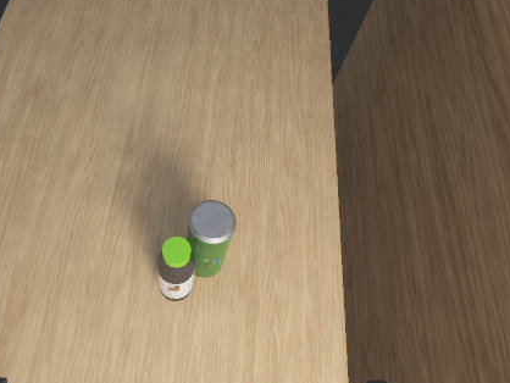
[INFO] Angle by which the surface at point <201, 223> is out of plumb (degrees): 90 deg
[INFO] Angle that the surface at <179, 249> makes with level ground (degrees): 0 deg
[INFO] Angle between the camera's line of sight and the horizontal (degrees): 60 deg
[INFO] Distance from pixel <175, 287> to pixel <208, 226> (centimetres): 9 cm
